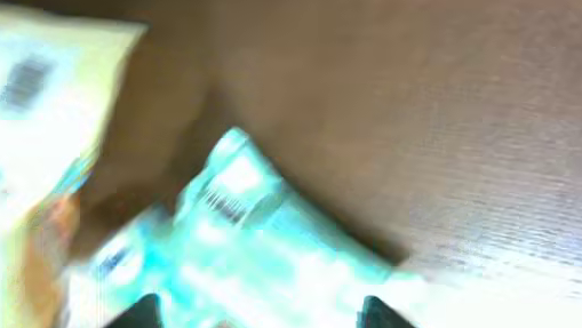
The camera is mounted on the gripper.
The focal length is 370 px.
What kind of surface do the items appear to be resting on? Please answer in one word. Table
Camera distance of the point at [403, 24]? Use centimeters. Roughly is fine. 17
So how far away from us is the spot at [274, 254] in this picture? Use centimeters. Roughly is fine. 19
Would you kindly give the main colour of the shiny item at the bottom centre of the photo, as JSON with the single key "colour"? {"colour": "turquoise"}
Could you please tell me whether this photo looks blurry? Yes, the photo looks blurry.
